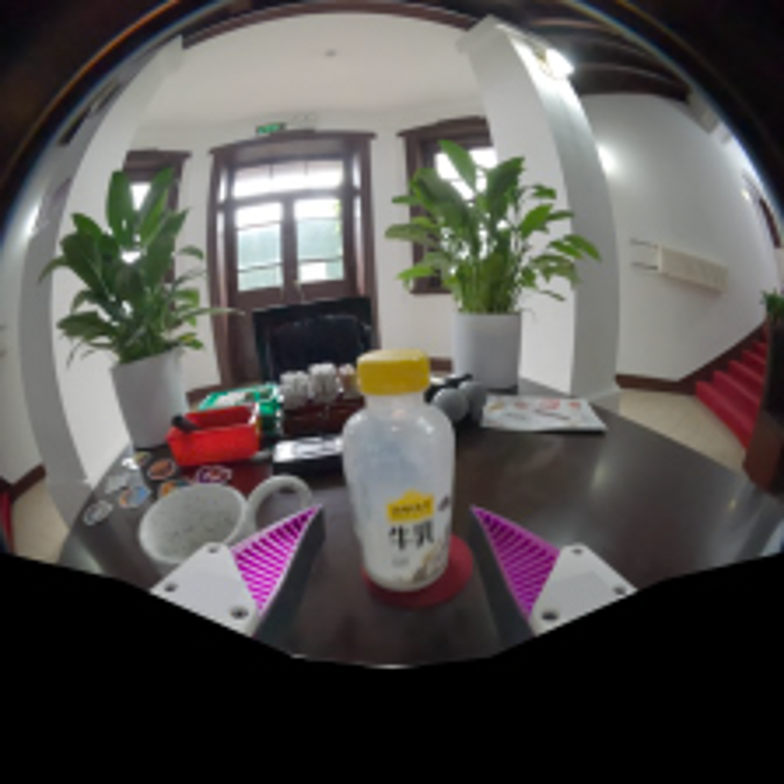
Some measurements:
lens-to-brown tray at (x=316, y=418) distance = 45 centimeters
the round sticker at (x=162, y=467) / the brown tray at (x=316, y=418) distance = 27 centimeters
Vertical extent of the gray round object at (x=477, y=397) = 6 centimeters
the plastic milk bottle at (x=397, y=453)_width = 6 centimeters
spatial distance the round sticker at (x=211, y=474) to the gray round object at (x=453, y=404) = 35 centimeters
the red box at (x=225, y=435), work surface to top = 5 centimeters
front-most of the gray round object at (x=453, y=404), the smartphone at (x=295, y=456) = The smartphone
